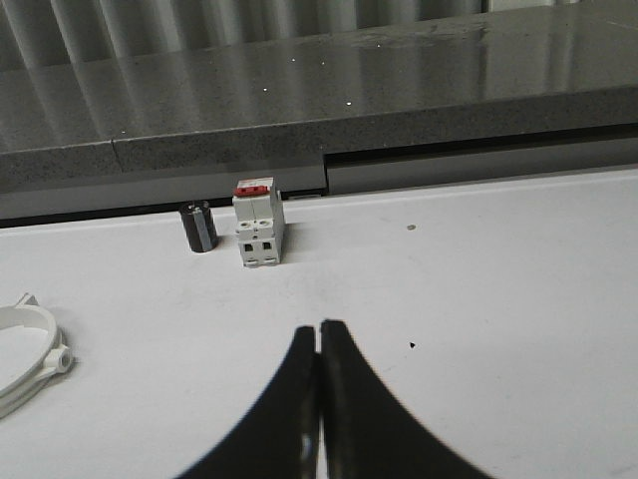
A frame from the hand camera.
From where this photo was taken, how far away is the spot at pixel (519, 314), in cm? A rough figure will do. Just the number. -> 37
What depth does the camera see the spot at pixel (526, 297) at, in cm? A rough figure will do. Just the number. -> 39
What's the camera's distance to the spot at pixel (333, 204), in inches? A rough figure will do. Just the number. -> 22
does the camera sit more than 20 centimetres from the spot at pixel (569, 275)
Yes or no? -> yes
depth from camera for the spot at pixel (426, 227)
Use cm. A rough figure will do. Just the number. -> 50
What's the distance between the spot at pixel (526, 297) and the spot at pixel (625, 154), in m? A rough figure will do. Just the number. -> 0.28
